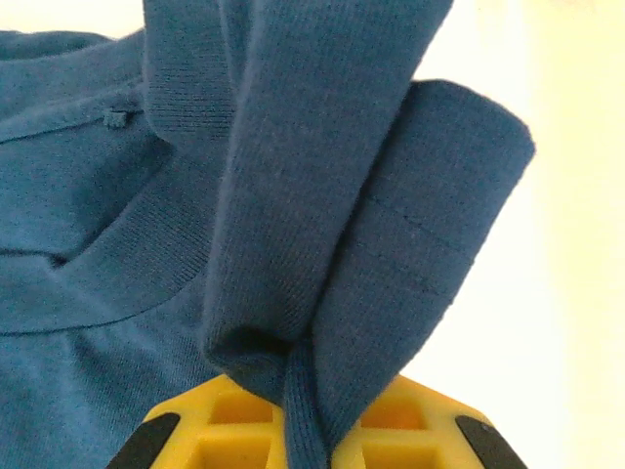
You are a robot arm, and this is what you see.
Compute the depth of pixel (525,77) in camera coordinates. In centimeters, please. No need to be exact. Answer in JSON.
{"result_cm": 22}
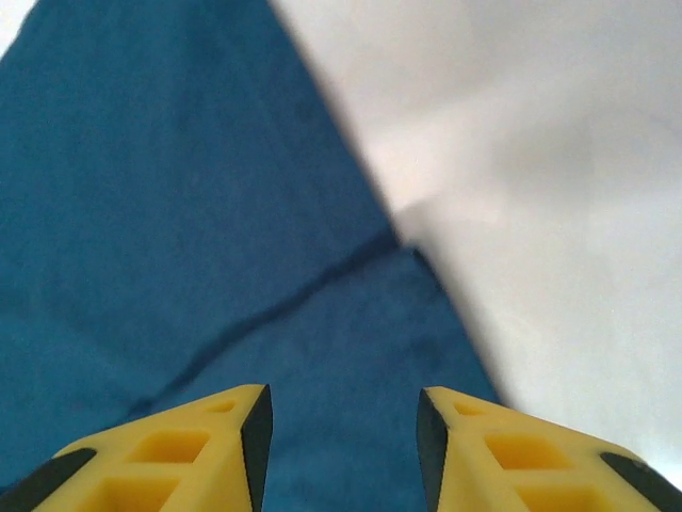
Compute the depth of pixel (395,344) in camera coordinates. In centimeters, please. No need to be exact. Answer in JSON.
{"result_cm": 15}
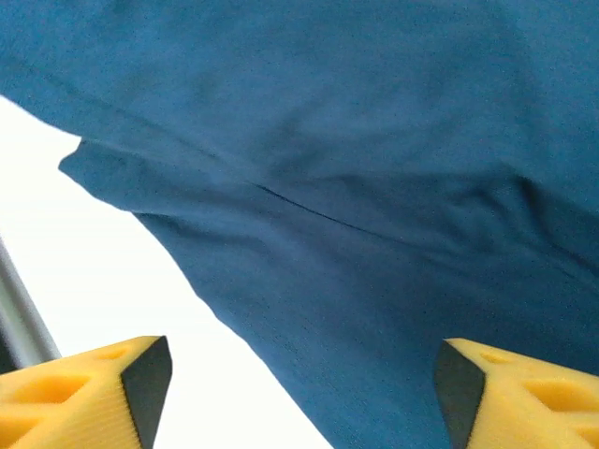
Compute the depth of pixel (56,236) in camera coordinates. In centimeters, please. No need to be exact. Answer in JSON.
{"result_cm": 25}
